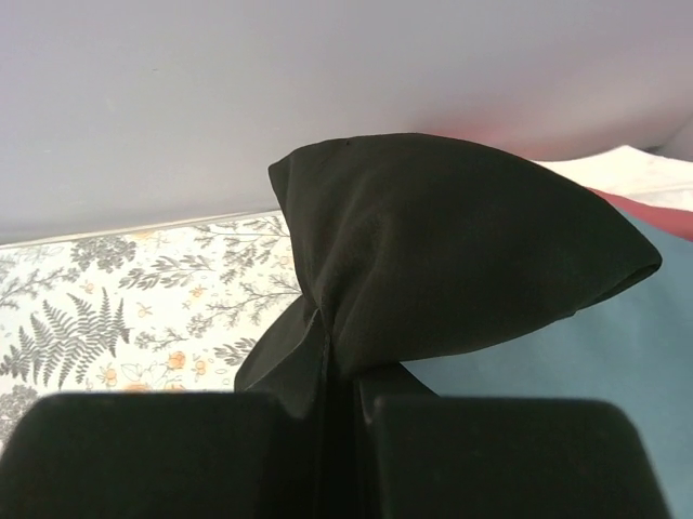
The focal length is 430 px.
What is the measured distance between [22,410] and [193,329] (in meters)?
0.199

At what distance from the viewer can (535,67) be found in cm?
28.4

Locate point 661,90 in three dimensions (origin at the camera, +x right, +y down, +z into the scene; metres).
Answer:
(0.237, -0.132, 0.318)

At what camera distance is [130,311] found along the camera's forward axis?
0.439 m

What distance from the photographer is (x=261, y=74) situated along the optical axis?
27.3cm

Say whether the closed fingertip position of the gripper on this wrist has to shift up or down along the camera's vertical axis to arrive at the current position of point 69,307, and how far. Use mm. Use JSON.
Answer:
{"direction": "down", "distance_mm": 28}

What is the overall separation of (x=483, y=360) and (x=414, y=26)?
0.208 metres

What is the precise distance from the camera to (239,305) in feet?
1.381

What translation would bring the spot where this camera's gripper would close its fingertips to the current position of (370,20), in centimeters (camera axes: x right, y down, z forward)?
(1.5, -15.6, 8.7)

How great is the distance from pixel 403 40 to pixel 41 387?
1.551 feet

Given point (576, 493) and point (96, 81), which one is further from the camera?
point (96, 81)

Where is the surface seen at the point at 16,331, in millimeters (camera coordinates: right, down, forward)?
(-359, 73, 457)

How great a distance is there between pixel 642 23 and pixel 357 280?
0.882ft

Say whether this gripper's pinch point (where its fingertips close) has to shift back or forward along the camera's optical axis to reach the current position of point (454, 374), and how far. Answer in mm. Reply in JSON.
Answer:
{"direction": "forward", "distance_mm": 126}

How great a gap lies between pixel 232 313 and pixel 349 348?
33.7cm

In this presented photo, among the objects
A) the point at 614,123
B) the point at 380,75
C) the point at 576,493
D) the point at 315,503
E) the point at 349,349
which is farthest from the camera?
the point at 614,123

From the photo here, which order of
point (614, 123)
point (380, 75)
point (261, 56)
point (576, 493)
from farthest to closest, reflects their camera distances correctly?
point (614, 123), point (380, 75), point (261, 56), point (576, 493)

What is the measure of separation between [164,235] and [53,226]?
13.6cm

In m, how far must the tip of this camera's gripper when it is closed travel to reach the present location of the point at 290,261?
0.280

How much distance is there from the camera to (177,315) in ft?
1.410

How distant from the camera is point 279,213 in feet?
1.440

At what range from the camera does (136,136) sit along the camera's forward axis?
1.082 ft

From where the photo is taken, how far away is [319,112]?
1.034 ft

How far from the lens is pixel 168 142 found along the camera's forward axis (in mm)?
339

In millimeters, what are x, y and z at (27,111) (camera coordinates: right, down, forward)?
(-223, -106, 293)

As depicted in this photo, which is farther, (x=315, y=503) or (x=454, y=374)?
(x=454, y=374)

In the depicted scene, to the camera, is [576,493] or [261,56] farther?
[261,56]
